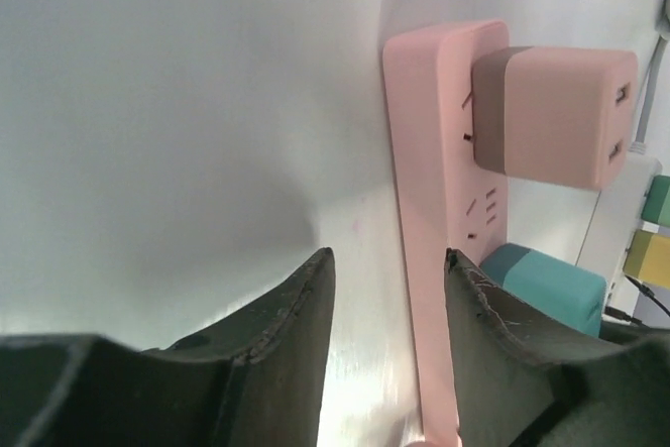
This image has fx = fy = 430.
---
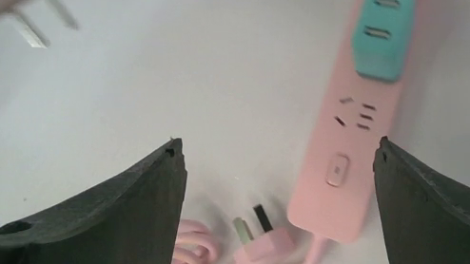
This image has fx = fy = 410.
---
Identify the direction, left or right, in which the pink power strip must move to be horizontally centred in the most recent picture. left
